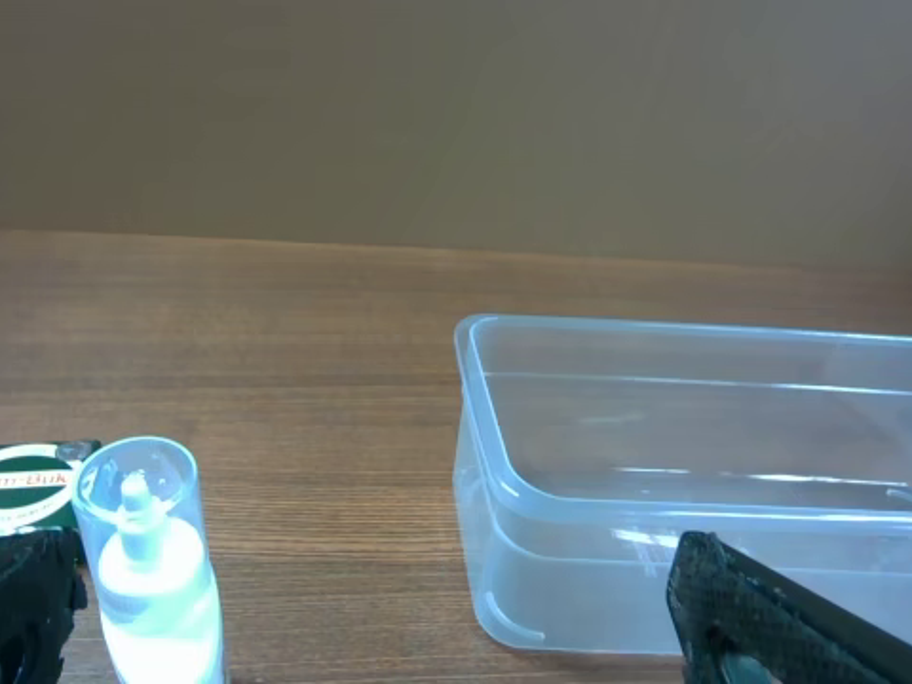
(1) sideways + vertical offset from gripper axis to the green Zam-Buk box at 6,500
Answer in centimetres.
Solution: 16.9 centimetres left, then 11.5 centimetres down.
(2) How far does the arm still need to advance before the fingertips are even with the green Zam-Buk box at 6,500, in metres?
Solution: 0.148 metres.
